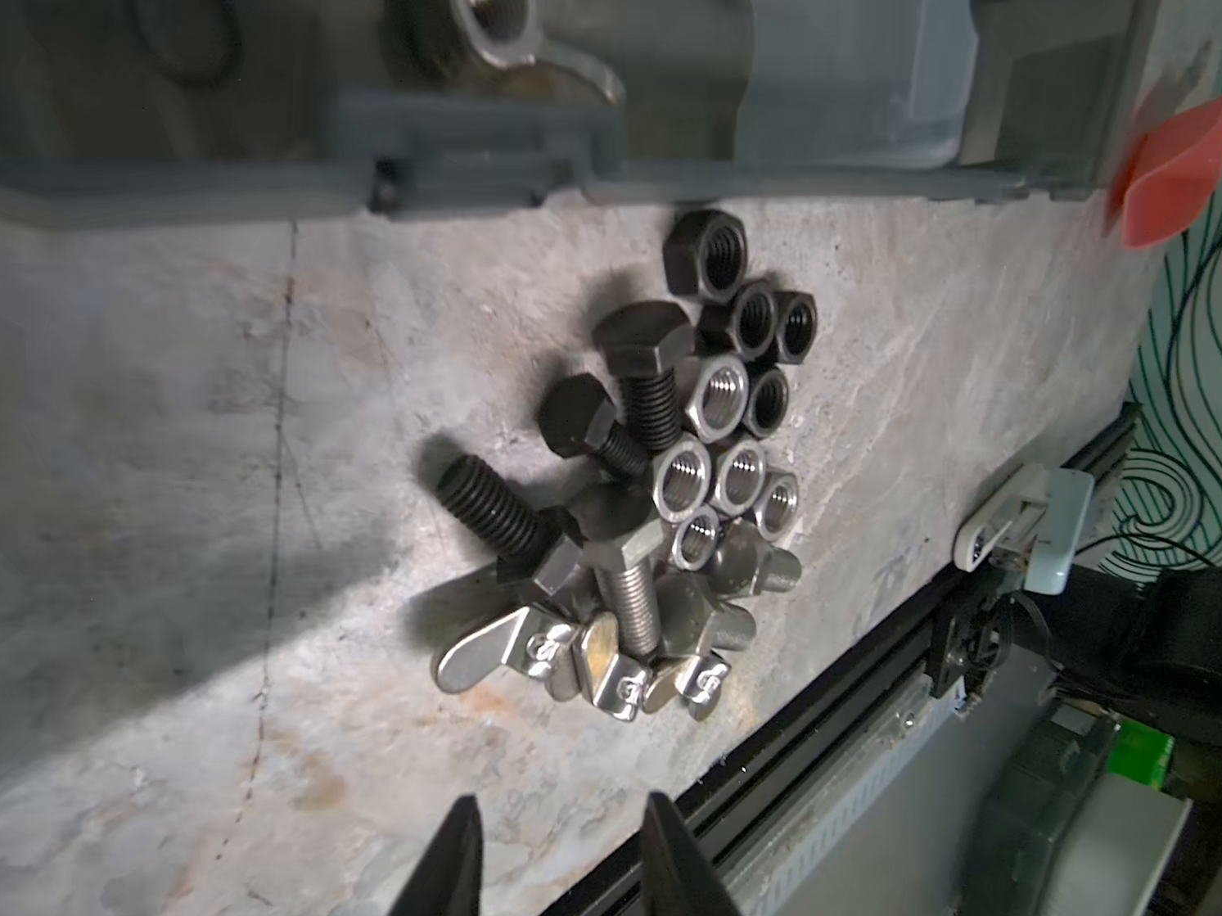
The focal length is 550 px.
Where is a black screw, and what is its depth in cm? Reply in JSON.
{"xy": [479, 496], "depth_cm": 12.1}
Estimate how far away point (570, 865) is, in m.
0.20
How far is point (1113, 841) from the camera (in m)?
0.54
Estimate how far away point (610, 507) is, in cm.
14.7
